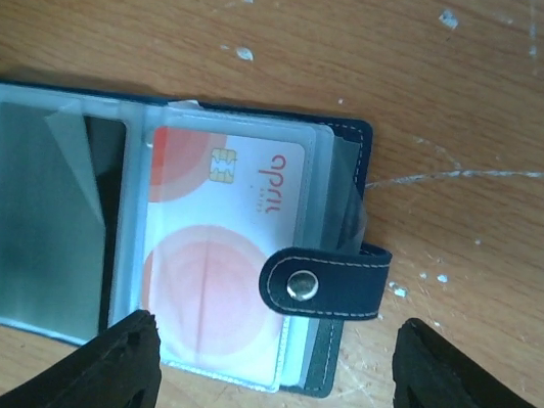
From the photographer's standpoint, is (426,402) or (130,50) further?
(130,50)

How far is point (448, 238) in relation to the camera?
0.137 meters

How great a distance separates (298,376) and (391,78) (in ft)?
0.361

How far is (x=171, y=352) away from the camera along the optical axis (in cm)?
15.0

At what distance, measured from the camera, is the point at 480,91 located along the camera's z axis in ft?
0.420

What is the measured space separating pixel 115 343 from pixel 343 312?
0.071m

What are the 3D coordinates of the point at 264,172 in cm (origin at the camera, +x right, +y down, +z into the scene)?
(-0.3, -1.1, 13.3)

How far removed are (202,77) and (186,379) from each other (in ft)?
0.395

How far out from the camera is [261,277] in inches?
4.75

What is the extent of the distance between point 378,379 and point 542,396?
2.19 inches

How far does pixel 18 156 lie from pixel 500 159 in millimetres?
171

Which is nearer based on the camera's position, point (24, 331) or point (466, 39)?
point (466, 39)

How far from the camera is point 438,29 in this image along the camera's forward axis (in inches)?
5.02

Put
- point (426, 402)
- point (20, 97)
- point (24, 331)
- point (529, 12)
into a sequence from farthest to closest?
point (24, 331) > point (20, 97) > point (529, 12) > point (426, 402)

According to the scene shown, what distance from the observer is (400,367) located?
9.3cm

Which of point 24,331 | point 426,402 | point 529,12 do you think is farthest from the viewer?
point 24,331

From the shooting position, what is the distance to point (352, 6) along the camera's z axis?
0.131 m

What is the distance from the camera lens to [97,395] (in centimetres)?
6.7

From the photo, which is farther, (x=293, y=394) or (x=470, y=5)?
(x=293, y=394)

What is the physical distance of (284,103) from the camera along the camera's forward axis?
14.1 centimetres

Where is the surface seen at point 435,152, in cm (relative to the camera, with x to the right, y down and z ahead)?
(5.5, -1.7, 13.4)

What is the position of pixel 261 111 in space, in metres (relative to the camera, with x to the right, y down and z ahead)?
(-0.004, -0.033, 0.142)

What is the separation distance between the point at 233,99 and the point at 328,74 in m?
0.035
